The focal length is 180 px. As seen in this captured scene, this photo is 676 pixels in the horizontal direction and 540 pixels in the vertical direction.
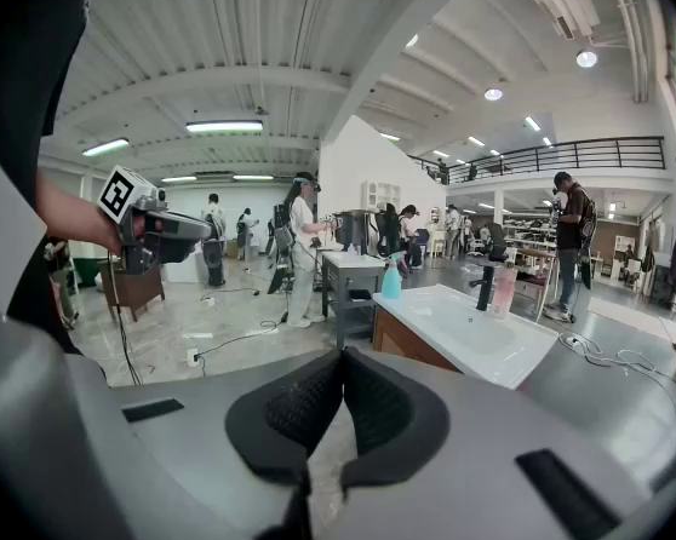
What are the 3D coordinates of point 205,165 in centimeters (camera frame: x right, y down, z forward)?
(-393.0, -301.3, 421.8)

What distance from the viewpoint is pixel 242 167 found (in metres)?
4.537

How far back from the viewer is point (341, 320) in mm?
1584

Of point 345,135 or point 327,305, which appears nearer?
point 327,305

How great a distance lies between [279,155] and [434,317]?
5.237 meters

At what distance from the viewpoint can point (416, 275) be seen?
3187 millimetres

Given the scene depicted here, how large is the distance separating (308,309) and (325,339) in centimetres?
73.2

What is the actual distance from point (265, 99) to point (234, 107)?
1.836 feet

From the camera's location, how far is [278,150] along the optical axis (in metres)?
3.967

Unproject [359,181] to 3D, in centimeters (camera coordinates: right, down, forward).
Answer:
(50.3, -212.4, 405.2)

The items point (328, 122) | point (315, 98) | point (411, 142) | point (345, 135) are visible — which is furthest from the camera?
point (411, 142)

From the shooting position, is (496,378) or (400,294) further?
(400,294)

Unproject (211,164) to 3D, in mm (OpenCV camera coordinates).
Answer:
(-3732, -3037, 4247)

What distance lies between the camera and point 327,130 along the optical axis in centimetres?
262.0

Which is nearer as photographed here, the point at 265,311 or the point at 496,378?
the point at 496,378

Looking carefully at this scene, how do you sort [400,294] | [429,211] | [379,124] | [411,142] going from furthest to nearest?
[411,142] > [379,124] > [429,211] > [400,294]

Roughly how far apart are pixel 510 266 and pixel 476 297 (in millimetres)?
2005

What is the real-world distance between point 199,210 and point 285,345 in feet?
18.487

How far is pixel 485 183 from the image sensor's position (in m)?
5.077

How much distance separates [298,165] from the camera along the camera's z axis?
4883mm

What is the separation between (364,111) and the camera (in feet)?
19.880

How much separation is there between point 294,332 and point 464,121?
935.2cm

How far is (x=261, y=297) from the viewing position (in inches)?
110.41
